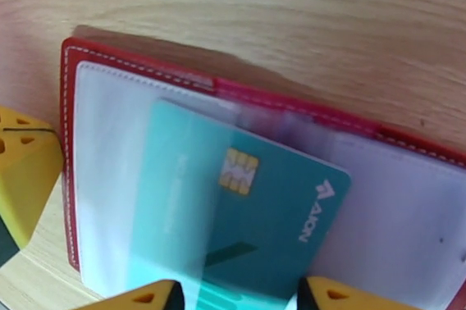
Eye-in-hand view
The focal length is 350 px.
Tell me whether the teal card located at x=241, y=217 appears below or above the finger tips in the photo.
above
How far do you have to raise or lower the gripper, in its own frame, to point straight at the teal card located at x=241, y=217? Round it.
2 cm up
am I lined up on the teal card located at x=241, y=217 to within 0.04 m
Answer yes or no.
yes
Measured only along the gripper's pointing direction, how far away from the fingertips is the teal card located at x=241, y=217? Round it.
approx. 1 cm
